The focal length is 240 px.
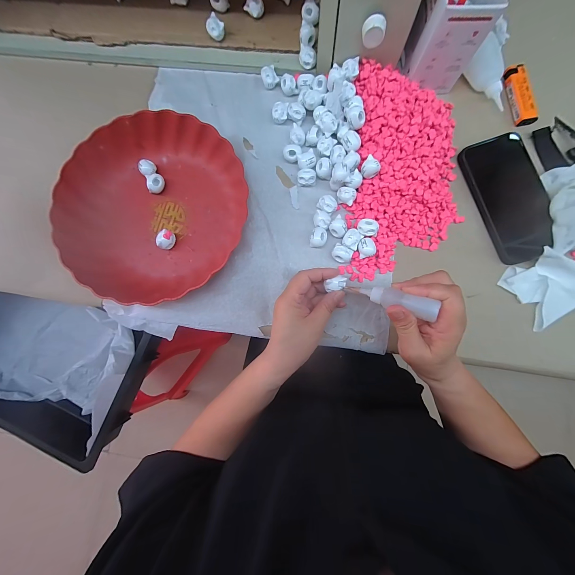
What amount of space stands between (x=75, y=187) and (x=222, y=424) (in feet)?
1.184

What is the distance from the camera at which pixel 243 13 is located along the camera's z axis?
0.353 m

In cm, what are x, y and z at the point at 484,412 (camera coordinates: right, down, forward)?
(21.7, 13.8, 26.8)

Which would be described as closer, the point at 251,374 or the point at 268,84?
the point at 251,374

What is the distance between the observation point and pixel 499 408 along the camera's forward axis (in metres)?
0.282

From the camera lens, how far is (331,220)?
0.312 meters

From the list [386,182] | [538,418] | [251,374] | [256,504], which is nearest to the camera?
[256,504]

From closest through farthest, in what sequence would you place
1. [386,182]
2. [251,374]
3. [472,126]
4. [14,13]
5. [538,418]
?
[251,374], [386,182], [472,126], [14,13], [538,418]

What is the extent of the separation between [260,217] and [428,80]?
287mm

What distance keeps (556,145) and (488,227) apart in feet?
0.486

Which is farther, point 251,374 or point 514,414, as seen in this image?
point 514,414

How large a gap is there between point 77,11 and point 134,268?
423 mm

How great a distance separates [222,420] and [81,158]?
37.9 cm

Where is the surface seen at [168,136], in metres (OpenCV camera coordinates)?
(-0.163, -0.207, 0.333)

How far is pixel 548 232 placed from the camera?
29.9 cm

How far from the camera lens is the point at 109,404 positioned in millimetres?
493

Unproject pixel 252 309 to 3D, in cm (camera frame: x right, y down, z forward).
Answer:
(-4.6, 2.8, 31.7)

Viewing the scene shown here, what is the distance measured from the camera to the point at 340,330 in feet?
1.018

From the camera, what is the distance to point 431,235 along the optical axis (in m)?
0.317

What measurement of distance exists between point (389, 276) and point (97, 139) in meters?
0.427

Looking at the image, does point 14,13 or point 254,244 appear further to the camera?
point 14,13

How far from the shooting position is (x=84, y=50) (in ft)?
1.226

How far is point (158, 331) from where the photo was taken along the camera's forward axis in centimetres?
33.0
